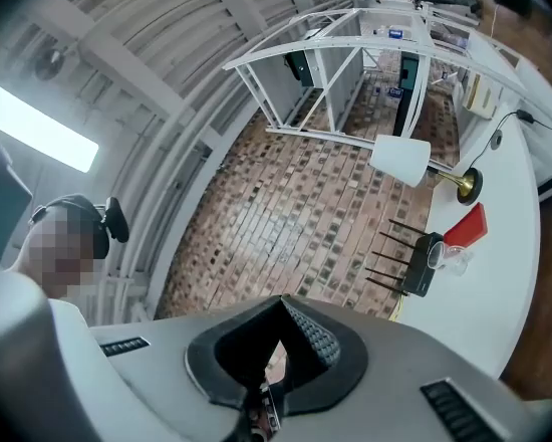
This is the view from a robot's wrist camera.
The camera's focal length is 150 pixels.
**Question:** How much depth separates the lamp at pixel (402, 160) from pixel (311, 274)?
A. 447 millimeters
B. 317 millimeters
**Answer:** A.

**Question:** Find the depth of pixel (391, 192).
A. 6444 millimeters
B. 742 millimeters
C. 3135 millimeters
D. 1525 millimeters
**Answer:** B.

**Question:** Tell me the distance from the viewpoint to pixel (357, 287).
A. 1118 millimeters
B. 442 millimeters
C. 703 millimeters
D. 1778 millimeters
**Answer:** C.

